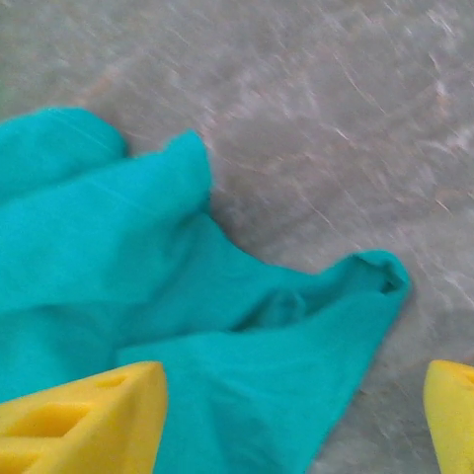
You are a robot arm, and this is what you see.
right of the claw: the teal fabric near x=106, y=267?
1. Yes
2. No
2.
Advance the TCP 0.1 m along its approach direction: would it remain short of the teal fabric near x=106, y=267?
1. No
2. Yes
1.
